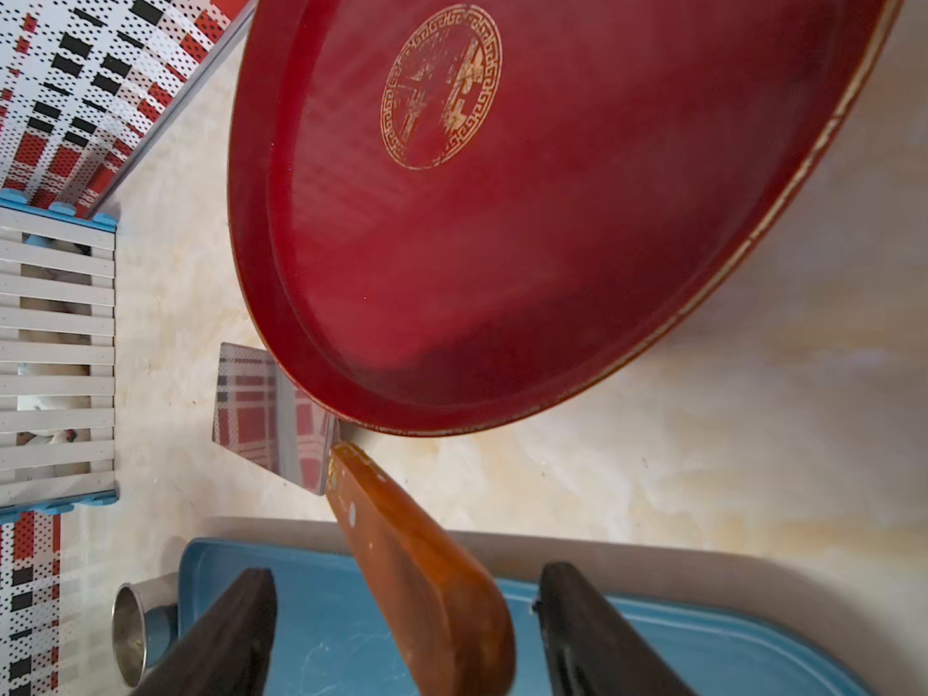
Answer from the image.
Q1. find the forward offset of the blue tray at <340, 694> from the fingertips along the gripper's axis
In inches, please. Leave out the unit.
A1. 2.4

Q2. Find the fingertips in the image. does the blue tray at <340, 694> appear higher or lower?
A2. lower

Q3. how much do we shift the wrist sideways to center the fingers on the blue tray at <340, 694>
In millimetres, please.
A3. 32 to the left

